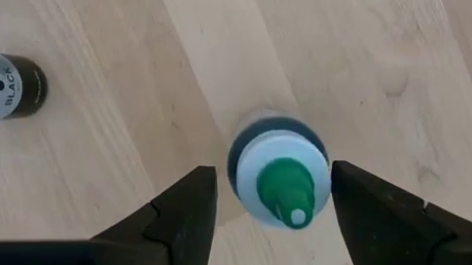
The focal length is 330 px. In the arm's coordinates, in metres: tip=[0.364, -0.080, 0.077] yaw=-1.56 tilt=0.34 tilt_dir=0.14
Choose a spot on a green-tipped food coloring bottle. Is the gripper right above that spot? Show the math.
Green-tipped food coloring bottle: at (282, 177)
Spot straight below the gripper: (276, 172)
Offset right in the image ≈ 0.001 m
Offset up in the image ≈ 0.003 m
Image right, in the arm's axes = (cos(yaw), sin(yaw)) = (cos(-1.56), sin(-1.56)) = (0.011, -1.000)
Image up, in the arm's axes = (-sin(yaw), cos(yaw)) = (1.000, 0.011)
Move = offset right * image right + offset up * image up = 0.001 * (0.011, -1.000) + 0.003 * (1.000, 0.011) = (0.003, -0.001) m
Goal = tip + move = (0.364, -0.080) + (0.003, -0.001) = (0.367, -0.081) m
Distance to move = sqrt(0.003^2 + (-0.001)^2) = 0.003 m
Lined up (within 0.02 m)? 0.003 < 0.02, so yes
